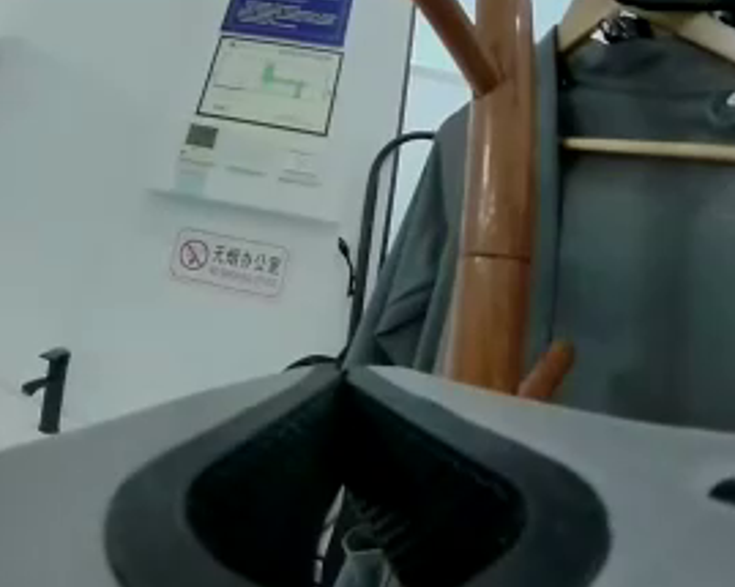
Input: What is the distance between the camera and the spot at pixel (233, 105)?
Output: Somewhere near 78.1 centimeters.
Input: Is the spot at pixel (6, 315) less than 54 centimeters from the camera? Yes or no?
Output: No.
Input: Let me know the depth of the spot at pixel (96, 391).
Output: That's 80.8 centimeters.
Input: Let me know the depth of the spot at pixel (340, 339).
Output: Somewhere near 84.2 centimeters.
Input: Please tell me the depth of the spot at pixel (356, 247) as seen from the camera.
Output: I'd say 82.5 centimeters.
Input: i need the depth for the spot at pixel (206, 200)
Output: The spot at pixel (206, 200) sits about 80.3 centimeters away.
Input: Depth reading at the spot at pixel (370, 42)?
Output: 80.5 centimeters.
